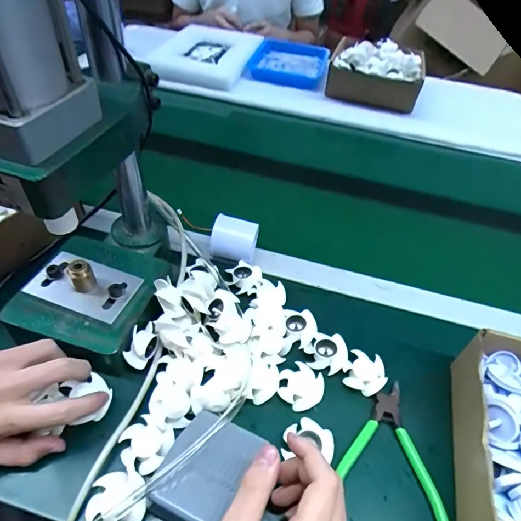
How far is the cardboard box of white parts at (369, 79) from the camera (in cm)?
85.8
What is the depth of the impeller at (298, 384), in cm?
37.4
